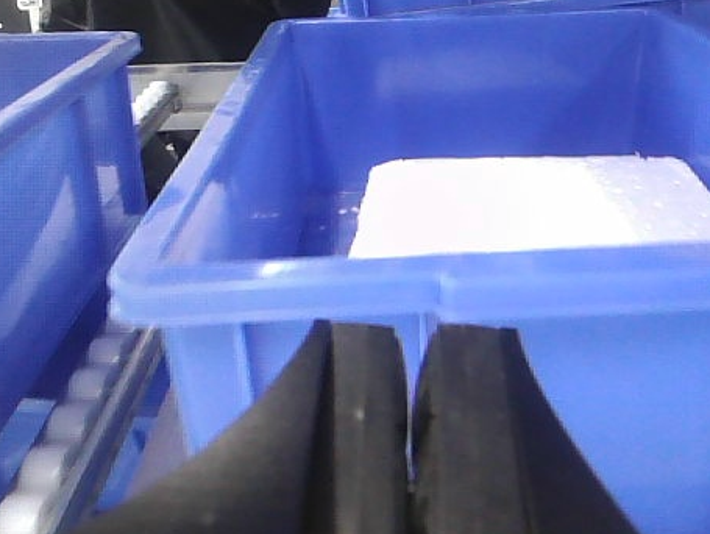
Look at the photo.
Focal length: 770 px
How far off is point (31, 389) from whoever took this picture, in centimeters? ~48.4 centimeters
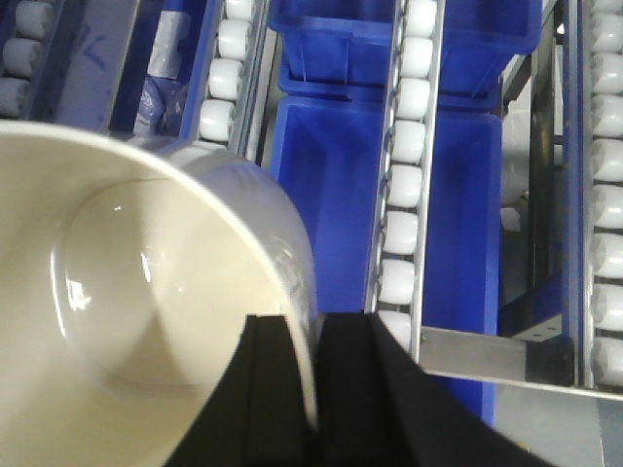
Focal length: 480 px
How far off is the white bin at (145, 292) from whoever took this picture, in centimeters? ~17.4 centimeters
